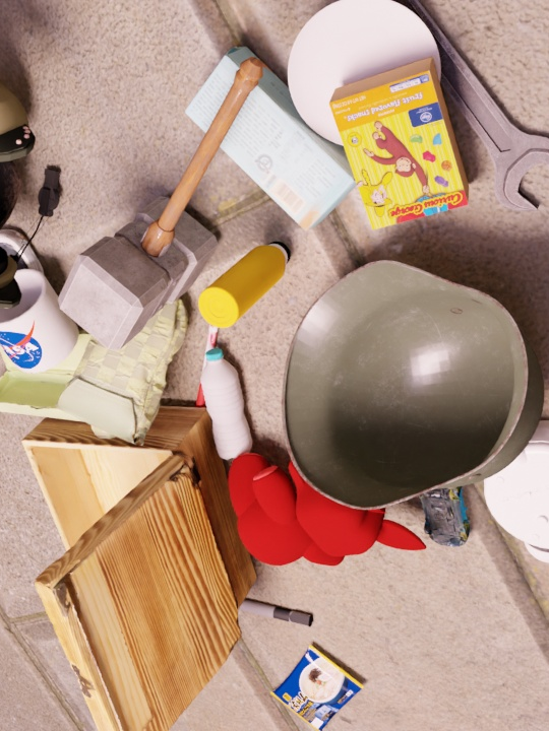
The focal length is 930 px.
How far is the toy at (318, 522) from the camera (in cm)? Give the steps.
Edge pixels: (238, 456), (423, 549)
Real size ≈ 23.3 cm
Size in the image = √((423 - 238)² + (549 - 456)²) = 207 px
Distance from the camera = focal length · real size / size in the image = 930 · 23.3 / 207 = 104.7 cm
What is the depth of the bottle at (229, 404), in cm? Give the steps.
Edge pixels: (212, 348), (237, 457)
Real size ≈ 13.1 cm
Size in the image = √((237 - 212)² + (457 - 348)²) = 112 px
Distance from the camera = focal length · real size / size in the image = 930 · 13.1 / 112 = 108.8 cm
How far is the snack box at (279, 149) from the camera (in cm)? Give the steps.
Edge pixels: (210, 74), (339, 203)
Real size ≈ 17.7 cm
Size in the image = √((339 - 210)² + (203 - 74)²) = 182 px
Distance from the camera = focal length · real size / size in the image = 930 · 17.7 / 182 = 90.4 cm
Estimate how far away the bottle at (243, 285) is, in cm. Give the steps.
Edge pixels: (205, 320), (284, 245)
Real size ≈ 11.0 cm
Size in the image = √((284 - 205)² + (320 - 245)²) = 109 px
Distance from the camera = focal length · real size / size in the image = 930 · 11.0 / 109 = 93.9 cm
